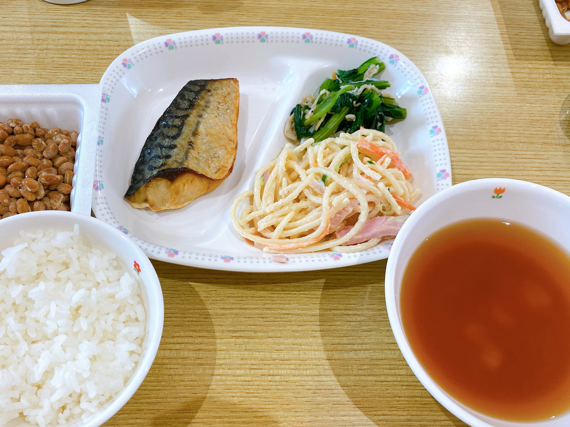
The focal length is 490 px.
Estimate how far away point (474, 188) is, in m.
0.227
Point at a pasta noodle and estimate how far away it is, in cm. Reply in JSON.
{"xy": [325, 194], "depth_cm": 28.1}
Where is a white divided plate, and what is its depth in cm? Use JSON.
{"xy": [258, 134], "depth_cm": 33.1}
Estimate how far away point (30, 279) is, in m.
0.235
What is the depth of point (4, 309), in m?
0.228
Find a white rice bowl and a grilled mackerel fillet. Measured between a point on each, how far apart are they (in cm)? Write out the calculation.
White rice bowl: pixel (43, 332), depth: about 22.7 cm
Grilled mackerel fillet: pixel (188, 146), depth: about 30.3 cm
Offset across the image: about 11.6 cm
Depth offset = 30.3 - 22.7 = 7.6 cm
Straight-line distance = sqrt(offset across the image^2 + depth offset^2) = sqrt(11.6^2 + 7.6^2) = 13.9 cm
